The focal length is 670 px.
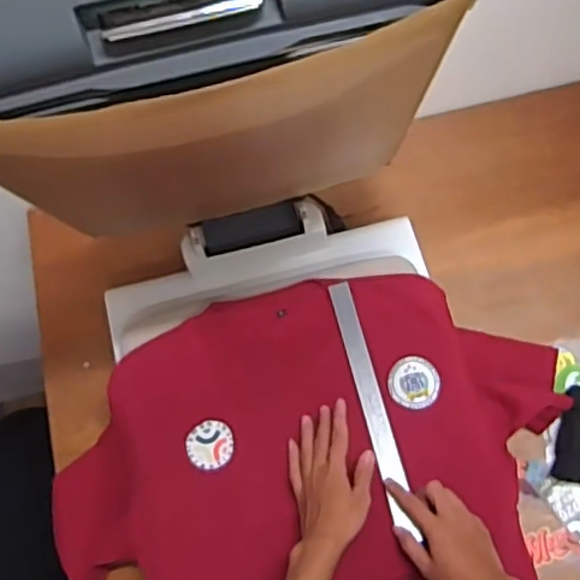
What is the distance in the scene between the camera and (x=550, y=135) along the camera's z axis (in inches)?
42.25

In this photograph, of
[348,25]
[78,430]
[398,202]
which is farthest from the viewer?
[398,202]

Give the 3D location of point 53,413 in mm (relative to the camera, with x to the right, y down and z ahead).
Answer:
(-321, 171, 938)

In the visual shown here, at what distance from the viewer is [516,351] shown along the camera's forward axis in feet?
2.951

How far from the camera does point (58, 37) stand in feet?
1.557

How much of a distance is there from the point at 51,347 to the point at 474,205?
0.657 meters

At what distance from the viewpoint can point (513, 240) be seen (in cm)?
100.1

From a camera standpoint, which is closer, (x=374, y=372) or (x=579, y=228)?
(x=374, y=372)

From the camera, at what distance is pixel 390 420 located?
0.779 meters

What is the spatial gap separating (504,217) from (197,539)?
0.651 m

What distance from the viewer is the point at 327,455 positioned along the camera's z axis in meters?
0.732

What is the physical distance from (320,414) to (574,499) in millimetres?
361

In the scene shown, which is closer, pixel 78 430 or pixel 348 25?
pixel 348 25

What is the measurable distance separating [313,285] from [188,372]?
19.0 centimetres

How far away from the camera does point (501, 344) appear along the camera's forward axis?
902 mm

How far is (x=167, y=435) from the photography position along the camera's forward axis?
31.04 inches

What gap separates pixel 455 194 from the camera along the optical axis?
1056 mm

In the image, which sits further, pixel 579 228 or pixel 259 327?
pixel 579 228

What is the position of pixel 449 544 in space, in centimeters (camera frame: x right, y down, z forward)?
(16.7, 26.8, 66.7)

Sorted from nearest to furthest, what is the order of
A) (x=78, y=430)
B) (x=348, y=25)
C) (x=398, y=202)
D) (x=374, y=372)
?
(x=348, y=25) < (x=374, y=372) < (x=78, y=430) < (x=398, y=202)

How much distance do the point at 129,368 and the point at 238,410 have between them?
0.475 feet

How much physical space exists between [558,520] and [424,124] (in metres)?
0.654

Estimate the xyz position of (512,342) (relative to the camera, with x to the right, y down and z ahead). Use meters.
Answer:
(0.311, 0.073, 0.913)
